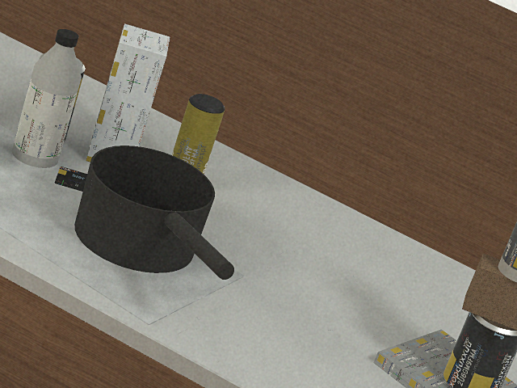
- How much distance separates the camera from the pot at pixel 143,226?
- It's about 2.12 metres away.
- Which one is deeper in the image, the box at pixel 129,89 or point 288,47?
- I think point 288,47.
- Q: distance between the box at pixel 129,89 and the pot at pixel 143,226?
- roughly 0.28 metres
- I'd like the distance from the camera to point 189,141.
- 2.36 metres or so.
- how far between the can at pixel 199,130 and the bottle at pixel 48,103
- I'd say 0.22 metres.
- What depth does the camera see the bottle at pixel 48,103 at?
- Around 2.28 metres.
